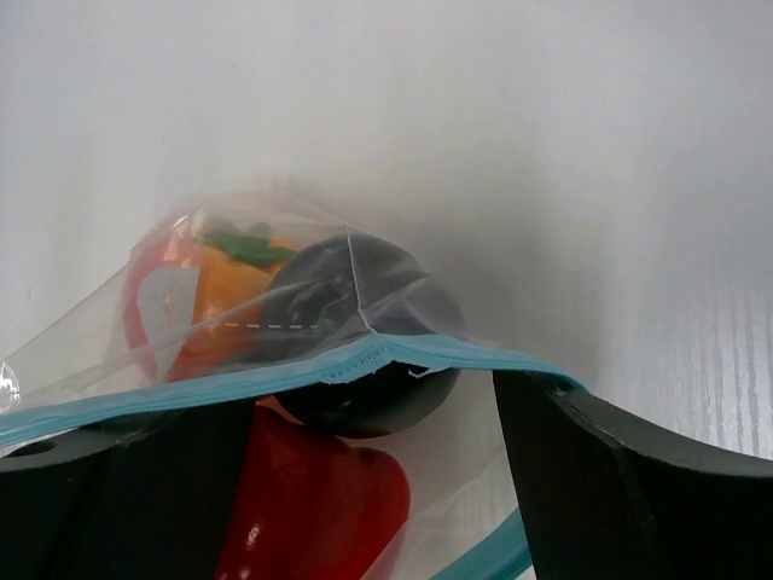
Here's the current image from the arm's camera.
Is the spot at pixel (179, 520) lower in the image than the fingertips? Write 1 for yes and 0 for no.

1

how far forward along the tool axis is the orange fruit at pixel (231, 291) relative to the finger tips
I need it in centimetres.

1.8 cm

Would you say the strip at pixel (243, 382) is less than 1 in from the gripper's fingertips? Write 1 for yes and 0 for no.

0

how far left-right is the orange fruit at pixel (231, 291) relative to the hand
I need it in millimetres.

left 46 mm

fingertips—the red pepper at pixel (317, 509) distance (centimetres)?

4.7 cm

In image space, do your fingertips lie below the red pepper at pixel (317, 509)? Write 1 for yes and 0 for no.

0

